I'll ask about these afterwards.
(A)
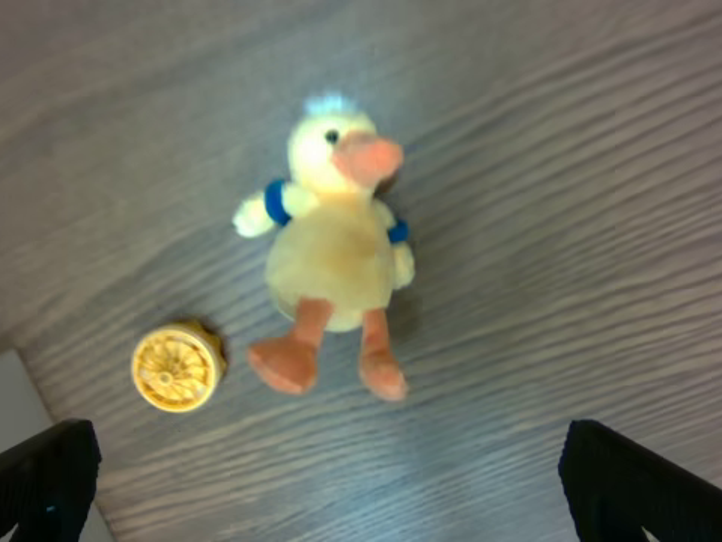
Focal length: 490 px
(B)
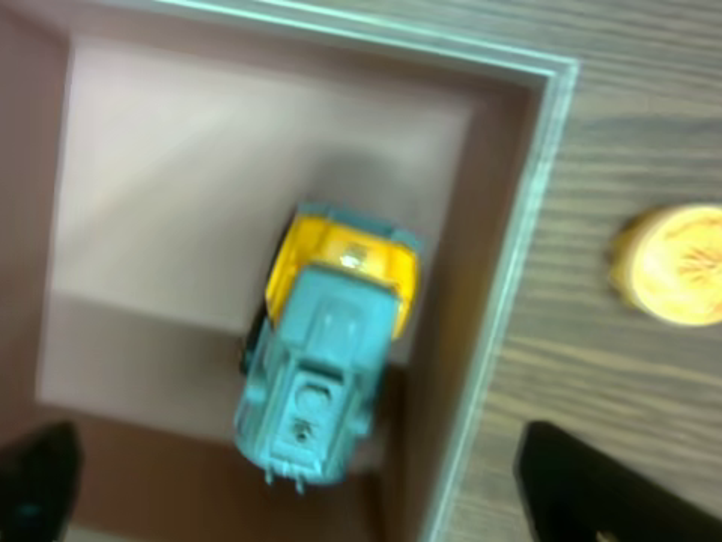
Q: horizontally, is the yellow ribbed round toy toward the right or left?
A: right
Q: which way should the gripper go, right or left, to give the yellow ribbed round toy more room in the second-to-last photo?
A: right
